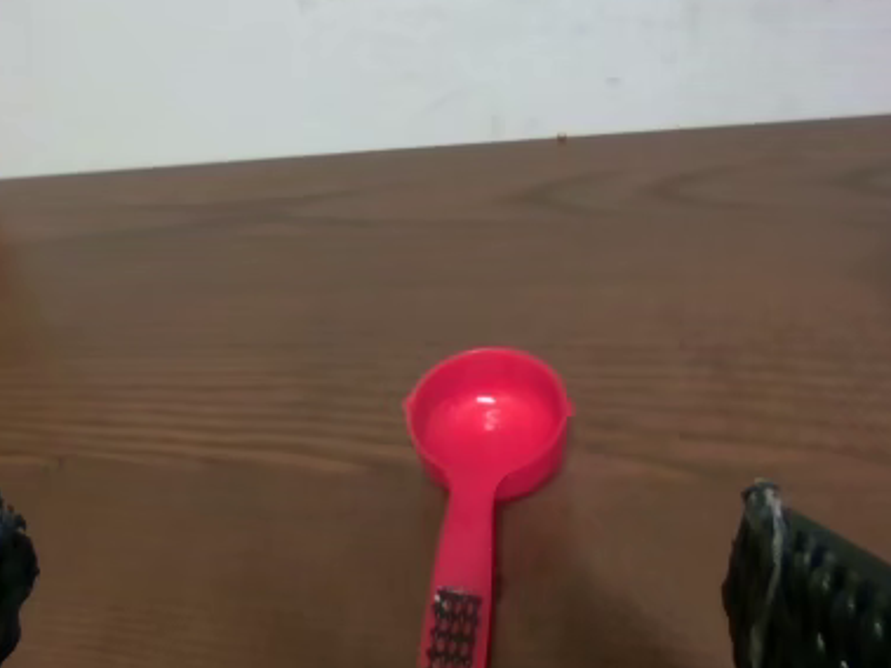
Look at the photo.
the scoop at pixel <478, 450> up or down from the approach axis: down
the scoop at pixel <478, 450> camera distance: 31.8 centimeters
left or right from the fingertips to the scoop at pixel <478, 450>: right
